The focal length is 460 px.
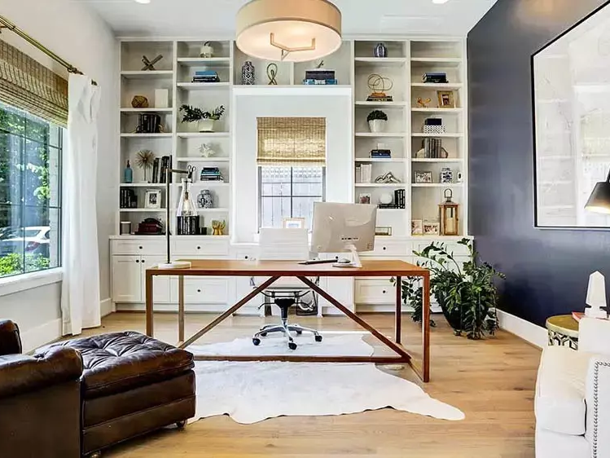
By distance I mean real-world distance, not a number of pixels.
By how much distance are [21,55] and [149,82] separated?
2.25 meters

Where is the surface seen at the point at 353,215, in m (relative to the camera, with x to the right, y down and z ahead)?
(0.34, -0.09, 3.19)

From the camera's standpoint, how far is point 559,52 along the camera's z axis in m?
3.34

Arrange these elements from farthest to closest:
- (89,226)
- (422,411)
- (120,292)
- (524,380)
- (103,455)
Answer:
(120,292), (89,226), (524,380), (422,411), (103,455)

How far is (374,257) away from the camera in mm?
5017

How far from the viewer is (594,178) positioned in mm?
2982

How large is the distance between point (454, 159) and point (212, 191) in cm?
282

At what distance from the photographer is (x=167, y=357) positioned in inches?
84.9

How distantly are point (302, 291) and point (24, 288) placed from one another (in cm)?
216

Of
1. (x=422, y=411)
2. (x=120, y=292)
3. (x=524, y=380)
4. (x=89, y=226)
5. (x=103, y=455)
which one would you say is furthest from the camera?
(x=120, y=292)

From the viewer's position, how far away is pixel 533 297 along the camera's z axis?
3.80 meters

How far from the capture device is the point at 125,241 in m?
4.96

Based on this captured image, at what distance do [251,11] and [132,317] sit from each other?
3.46 metres

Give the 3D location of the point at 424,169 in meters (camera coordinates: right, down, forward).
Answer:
(1.42, -0.70, 5.49)

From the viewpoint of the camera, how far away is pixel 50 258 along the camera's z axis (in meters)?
3.95

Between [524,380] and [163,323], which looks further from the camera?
[163,323]

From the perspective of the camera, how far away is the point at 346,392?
8.88ft

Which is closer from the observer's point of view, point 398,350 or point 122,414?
point 122,414

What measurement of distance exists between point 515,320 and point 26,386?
12.5ft

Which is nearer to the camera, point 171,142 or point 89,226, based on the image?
point 89,226

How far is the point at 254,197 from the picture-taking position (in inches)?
218

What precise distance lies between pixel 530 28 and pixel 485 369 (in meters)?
2.74

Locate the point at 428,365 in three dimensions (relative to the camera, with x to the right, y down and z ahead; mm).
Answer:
(787, 869, 2939)
